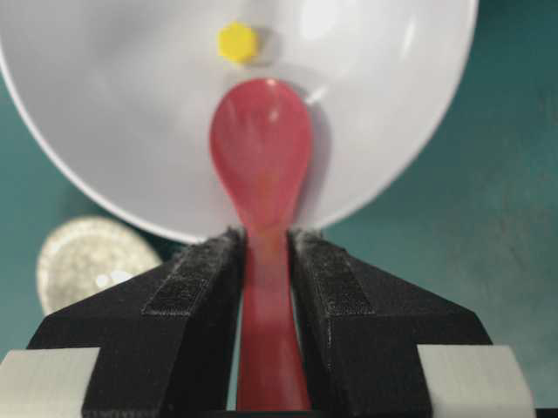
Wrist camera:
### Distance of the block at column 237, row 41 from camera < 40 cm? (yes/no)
Yes.

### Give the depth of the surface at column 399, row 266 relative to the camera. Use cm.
25.6 cm.

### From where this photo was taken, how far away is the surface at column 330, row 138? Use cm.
21.0 cm.

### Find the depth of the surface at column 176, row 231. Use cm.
19.8 cm.

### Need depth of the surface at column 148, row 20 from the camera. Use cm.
22.5 cm.

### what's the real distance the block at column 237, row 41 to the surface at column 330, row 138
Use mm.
57 mm.

